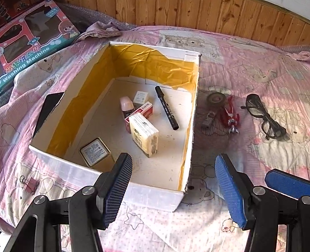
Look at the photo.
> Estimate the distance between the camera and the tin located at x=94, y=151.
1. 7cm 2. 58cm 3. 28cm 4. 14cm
3.
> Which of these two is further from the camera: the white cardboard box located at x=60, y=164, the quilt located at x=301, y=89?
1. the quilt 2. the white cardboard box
1.
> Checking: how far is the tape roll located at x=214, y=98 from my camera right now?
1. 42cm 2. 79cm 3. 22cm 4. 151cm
1.
